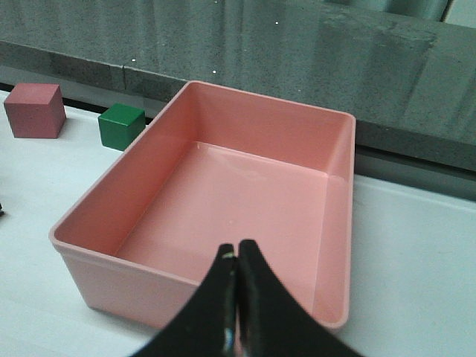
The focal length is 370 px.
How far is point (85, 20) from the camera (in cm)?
68.4
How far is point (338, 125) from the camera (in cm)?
50.8
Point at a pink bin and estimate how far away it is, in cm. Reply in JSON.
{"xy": [232, 165], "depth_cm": 54.5}
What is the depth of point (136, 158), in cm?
40.3
